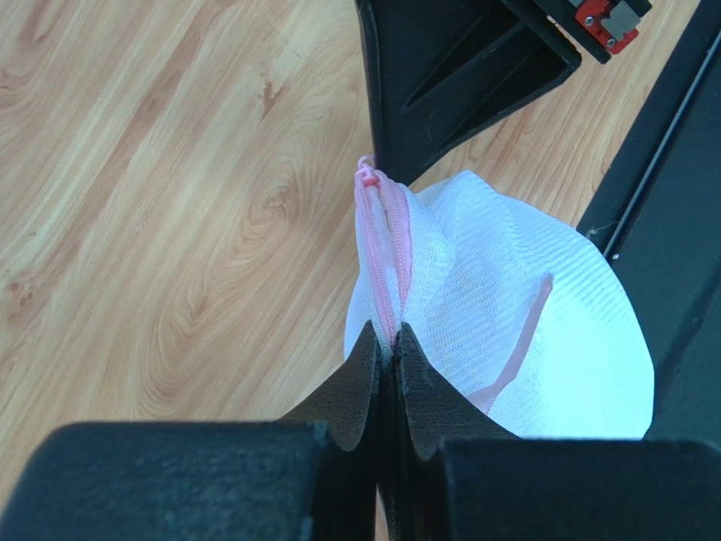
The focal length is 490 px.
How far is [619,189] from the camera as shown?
0.283m

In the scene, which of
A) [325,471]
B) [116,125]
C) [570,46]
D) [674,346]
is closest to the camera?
[325,471]

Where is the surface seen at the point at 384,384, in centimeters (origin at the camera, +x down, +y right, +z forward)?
(2.4, 0.5, 10.1)

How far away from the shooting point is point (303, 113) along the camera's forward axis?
0.304 metres

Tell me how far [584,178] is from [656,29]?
106 millimetres

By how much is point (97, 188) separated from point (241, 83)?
0.110m

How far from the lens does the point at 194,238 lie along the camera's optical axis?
0.303 m

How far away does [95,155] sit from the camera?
314 millimetres

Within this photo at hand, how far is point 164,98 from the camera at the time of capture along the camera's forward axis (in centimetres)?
31.4

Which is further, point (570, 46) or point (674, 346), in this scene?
point (674, 346)

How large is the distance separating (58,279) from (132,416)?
96 mm

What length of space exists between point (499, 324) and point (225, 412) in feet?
0.626

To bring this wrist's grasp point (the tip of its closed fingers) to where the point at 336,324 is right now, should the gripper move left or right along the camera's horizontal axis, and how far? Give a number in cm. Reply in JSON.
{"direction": "left", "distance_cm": 2.3}

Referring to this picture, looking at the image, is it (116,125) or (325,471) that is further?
(116,125)

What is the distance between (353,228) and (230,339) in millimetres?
98

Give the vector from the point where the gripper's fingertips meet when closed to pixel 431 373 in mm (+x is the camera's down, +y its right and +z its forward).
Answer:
(2, 6, -46)

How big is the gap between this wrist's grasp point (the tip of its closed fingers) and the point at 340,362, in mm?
144

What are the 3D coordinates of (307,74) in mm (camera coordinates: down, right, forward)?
(-122, -32, 306)

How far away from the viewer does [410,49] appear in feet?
0.468

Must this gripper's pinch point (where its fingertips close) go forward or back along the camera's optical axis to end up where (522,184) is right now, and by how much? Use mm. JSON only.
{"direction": "forward", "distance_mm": 138}

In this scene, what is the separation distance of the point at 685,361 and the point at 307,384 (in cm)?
21.8

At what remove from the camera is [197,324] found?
0.298m

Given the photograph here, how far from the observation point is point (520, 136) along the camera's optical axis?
0.290 m

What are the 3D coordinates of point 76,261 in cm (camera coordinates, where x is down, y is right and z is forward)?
(-0.5, -17.3, 30.8)

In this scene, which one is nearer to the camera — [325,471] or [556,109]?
[325,471]

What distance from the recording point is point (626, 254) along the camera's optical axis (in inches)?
10.88

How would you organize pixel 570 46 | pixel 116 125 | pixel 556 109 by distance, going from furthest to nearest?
pixel 116 125, pixel 556 109, pixel 570 46
